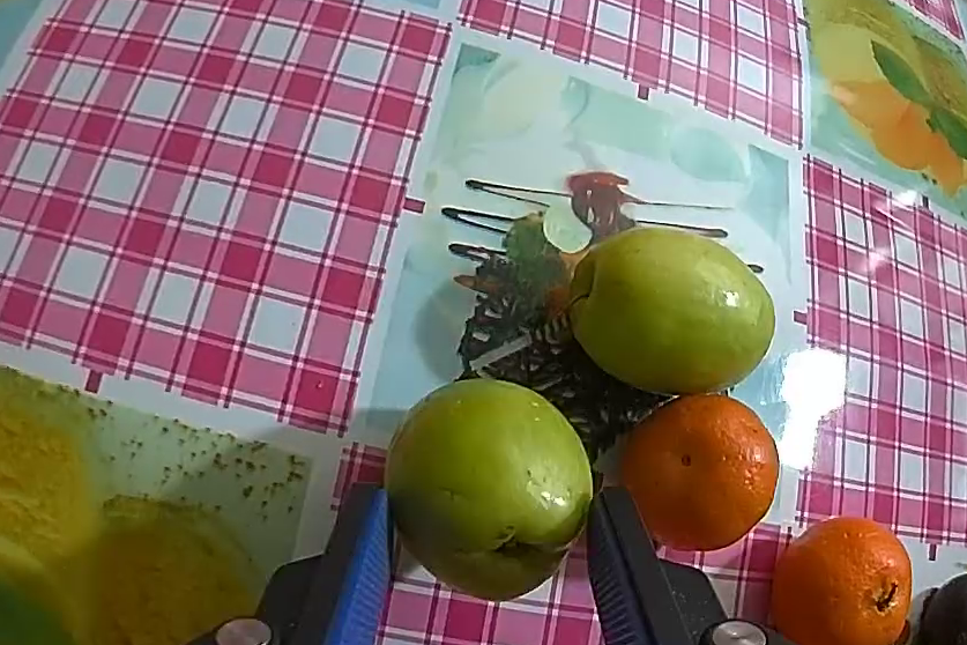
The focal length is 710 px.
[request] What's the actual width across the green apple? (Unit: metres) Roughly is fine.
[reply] 0.04 metres or so.
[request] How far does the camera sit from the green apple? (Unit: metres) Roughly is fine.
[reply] The depth is 0.12 metres.
